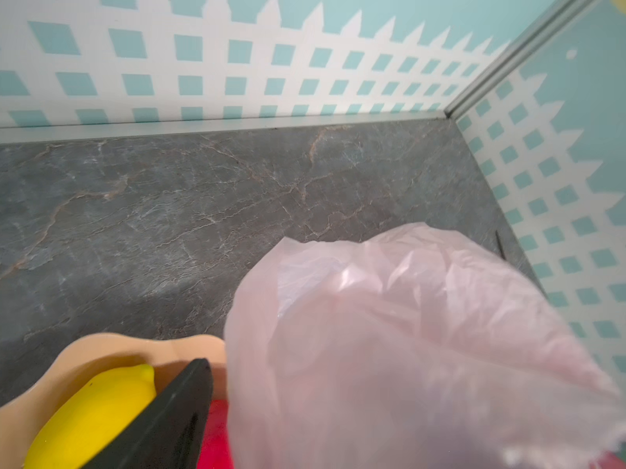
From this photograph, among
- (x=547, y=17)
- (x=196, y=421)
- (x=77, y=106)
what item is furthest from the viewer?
(x=547, y=17)

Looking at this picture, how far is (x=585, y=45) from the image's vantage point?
0.449 m

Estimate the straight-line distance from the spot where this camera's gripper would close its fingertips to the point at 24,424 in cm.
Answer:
24.5

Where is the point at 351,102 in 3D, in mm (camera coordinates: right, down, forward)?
(73, -237, 496)

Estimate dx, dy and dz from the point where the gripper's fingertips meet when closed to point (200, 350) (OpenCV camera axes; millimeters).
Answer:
(-99, 49, 141)

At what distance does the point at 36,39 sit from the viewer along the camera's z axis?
23.8 cm

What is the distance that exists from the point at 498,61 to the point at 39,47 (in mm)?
728

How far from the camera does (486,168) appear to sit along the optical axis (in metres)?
0.632

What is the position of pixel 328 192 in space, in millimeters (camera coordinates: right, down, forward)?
(24, -63, 417)

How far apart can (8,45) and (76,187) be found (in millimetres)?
129

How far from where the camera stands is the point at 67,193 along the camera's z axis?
0.929 ft

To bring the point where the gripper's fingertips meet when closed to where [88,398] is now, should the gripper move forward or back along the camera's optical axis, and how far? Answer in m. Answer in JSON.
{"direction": "forward", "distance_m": 0.090}

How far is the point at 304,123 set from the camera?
1.495 ft

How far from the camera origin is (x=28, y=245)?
25.8 cm

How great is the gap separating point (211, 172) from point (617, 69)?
25.94 inches

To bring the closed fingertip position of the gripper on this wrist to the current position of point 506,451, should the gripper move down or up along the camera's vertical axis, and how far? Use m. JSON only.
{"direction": "down", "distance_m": 0.111}

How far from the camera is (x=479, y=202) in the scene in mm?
556

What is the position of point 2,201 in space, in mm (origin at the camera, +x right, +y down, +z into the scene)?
(-318, -32, 260)

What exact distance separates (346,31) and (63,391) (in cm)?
47.1

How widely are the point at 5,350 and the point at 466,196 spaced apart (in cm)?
68.9

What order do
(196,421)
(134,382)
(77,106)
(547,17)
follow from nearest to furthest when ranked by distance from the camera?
(196,421) → (134,382) → (77,106) → (547,17)

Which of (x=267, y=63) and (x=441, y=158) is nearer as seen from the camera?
(x=267, y=63)

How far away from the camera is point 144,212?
30.7 cm

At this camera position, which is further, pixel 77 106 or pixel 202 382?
pixel 77 106

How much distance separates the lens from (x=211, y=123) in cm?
39.1

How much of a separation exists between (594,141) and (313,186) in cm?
50.5
